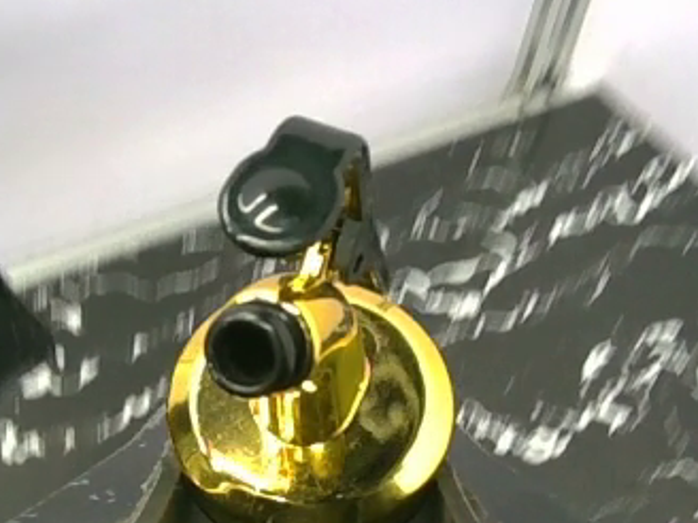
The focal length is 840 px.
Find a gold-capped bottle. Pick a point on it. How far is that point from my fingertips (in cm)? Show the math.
Where the fingertips would meet: at (309, 405), depth: about 14.9 cm
Gold-capped bottle: at (313, 392), depth: about 10.3 cm
Ahead = object depth - fingertip depth = 10.3 - 14.9 = -4.6 cm
Right of the fingertips: about 0.1 cm
Down from the fingertips: about -0.7 cm
Total distance = sqrt(ahead^2 + right^2 + down^2) = sqrt((-4.6)^2 + 0.1^2 + (-0.7)^2) = 4.7 cm
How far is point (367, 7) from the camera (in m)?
0.59
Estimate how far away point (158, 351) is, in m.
0.51
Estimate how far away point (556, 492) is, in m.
0.47
